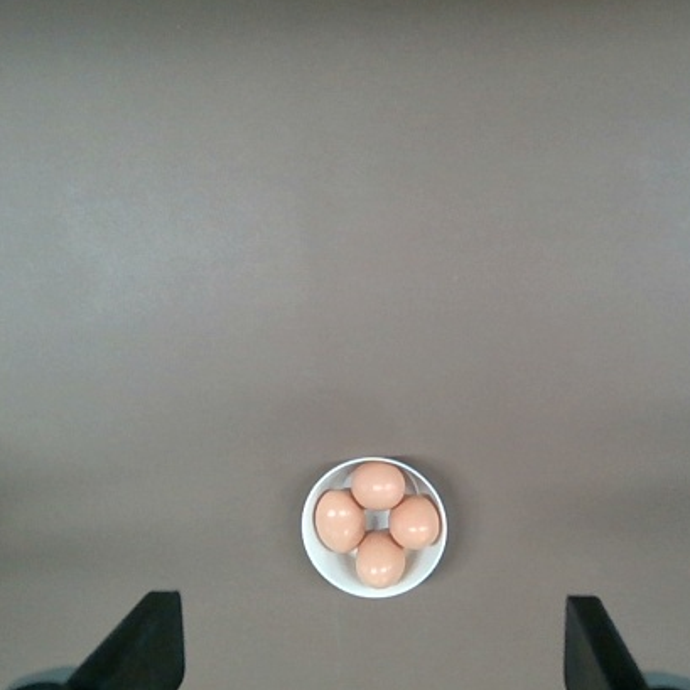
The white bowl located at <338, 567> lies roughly 399 mm from the fingertips.
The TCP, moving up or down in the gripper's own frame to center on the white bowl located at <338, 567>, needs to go 147 mm down.
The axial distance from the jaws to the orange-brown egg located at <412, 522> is 347 mm.
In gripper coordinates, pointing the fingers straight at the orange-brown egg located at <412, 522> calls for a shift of 6 mm to the right and 100 mm down.
